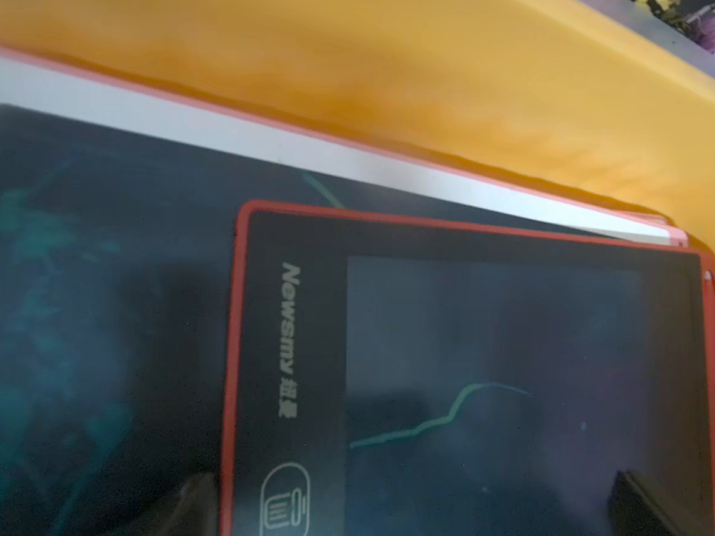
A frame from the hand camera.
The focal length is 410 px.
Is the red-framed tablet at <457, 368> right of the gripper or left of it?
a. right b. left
a

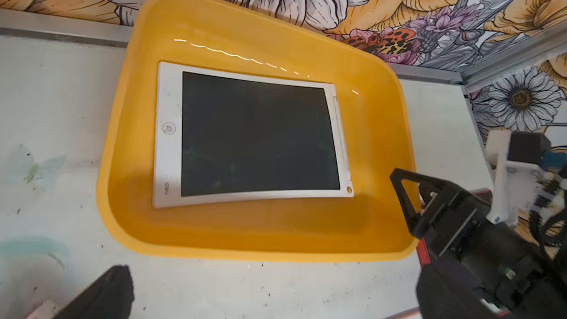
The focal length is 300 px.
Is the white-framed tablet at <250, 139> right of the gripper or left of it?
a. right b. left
b

